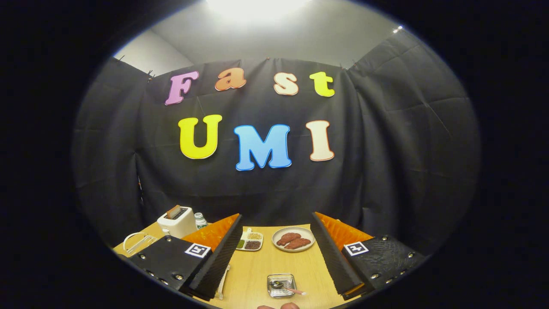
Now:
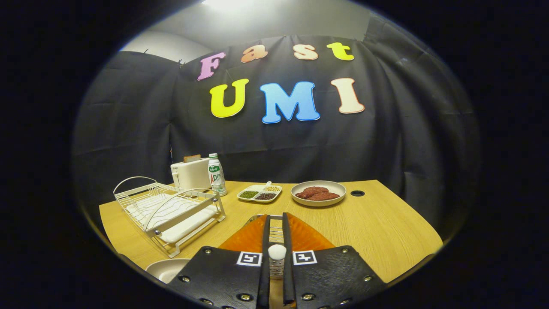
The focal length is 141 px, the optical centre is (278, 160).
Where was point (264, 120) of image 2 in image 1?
[238, 167]
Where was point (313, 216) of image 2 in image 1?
[294, 261]
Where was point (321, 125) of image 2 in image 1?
[292, 171]
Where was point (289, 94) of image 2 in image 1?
[263, 139]
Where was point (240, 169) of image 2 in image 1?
[215, 210]
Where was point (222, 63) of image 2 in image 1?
[194, 86]
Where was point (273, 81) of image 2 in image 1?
[248, 121]
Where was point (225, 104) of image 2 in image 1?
[196, 144]
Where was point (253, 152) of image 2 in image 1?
[227, 196]
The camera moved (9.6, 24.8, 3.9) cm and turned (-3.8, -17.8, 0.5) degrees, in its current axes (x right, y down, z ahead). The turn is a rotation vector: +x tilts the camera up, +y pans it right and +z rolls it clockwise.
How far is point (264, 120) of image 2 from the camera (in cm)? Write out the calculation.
Same point in image 1: (238, 167)
Lens distortion: too large to triangulate
Estimated depth ≈ 78.2 cm
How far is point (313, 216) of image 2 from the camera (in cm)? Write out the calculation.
Same point in image 1: (294, 261)
Lens distortion: too large to triangulate
Estimated depth ≈ 34.5 cm
